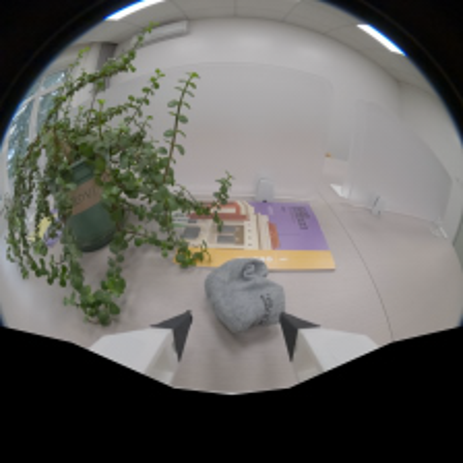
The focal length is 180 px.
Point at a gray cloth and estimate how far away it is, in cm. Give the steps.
Position in the image: (240, 292)
Opposite edges: (216, 310), (272, 282)
Size in pixels = sqrt((272 - 216)^2 + (310 - 282)^2) = 63 px
Actual size: about 6.6 cm
Depth = focal length * actual size / size in pixels = 180 * 6.6 / 63 = 18.9 cm
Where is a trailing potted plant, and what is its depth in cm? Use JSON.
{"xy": [96, 172], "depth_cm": 19.8}
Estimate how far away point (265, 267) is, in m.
0.210
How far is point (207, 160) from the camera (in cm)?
35.9
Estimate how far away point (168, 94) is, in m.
0.255
